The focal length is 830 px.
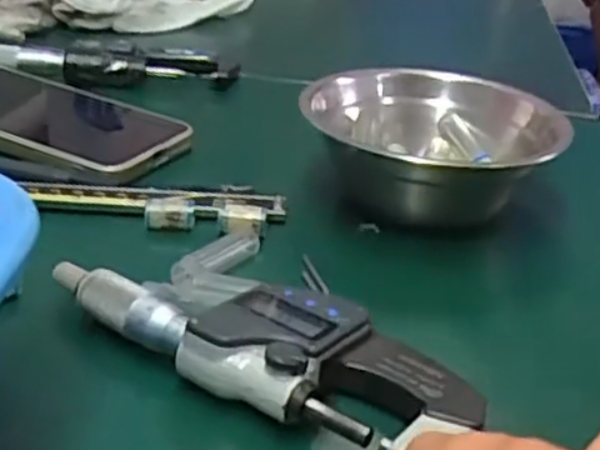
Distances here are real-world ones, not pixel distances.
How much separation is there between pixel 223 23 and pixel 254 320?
466 mm

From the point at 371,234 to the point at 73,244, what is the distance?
5.29 inches

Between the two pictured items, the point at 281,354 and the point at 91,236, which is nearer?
the point at 281,354

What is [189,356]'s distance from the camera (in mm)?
271

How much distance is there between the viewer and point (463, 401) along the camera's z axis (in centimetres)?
26.3

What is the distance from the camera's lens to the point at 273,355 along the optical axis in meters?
0.26

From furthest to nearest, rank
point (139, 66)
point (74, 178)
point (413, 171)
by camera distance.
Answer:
point (139, 66), point (74, 178), point (413, 171)

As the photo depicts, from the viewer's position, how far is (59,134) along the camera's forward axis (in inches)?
29.16

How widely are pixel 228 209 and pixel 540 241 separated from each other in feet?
0.48

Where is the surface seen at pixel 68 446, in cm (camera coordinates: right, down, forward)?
(-7.5, 7.2, 27.6)

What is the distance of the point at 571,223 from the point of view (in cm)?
40.4

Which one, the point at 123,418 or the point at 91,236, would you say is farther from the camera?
the point at 91,236

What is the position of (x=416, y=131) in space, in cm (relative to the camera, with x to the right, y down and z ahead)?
(6.4, -5.1, 45.2)

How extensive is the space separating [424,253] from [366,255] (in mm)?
27

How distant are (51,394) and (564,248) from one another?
232mm

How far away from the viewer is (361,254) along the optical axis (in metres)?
0.38

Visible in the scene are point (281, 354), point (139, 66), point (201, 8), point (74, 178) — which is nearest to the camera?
point (281, 354)

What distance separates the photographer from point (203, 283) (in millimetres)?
318

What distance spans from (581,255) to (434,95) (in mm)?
122

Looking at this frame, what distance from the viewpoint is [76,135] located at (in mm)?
741

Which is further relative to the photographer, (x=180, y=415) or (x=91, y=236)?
(x=91, y=236)

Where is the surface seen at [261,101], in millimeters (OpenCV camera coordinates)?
(-26, -84, 559)

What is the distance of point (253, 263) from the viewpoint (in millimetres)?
363
